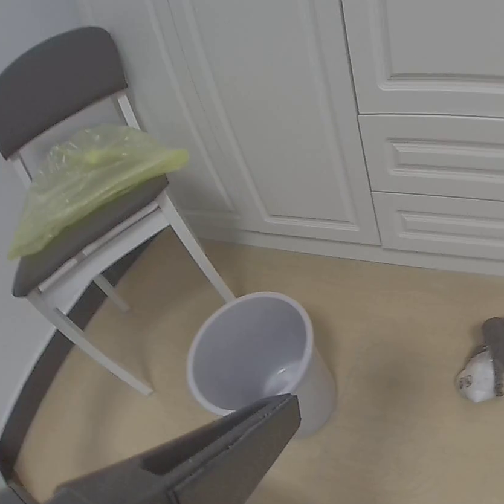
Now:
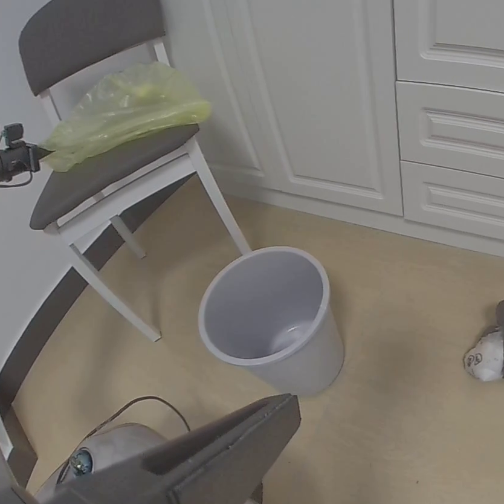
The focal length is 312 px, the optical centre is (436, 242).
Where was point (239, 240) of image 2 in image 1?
[221, 287]
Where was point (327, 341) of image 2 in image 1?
[316, 381]
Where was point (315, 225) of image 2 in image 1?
[295, 262]
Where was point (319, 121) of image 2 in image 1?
[287, 160]
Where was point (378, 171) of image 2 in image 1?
[351, 203]
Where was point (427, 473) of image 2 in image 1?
[432, 499]
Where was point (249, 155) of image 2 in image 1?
[222, 198]
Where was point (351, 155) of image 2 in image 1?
[322, 190]
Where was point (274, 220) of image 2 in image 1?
[254, 261]
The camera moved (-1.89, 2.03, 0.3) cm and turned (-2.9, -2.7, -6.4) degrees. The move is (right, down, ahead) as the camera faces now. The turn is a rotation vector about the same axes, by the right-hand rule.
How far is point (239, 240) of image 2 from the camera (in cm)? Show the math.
In image 1: (221, 287)
Lens distortion: too large to triangulate
Estimated depth ≈ 68.5 cm
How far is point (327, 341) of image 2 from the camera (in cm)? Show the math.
In image 1: (316, 381)
Lens distortion: too large to triangulate
Estimated depth ≈ 50.5 cm
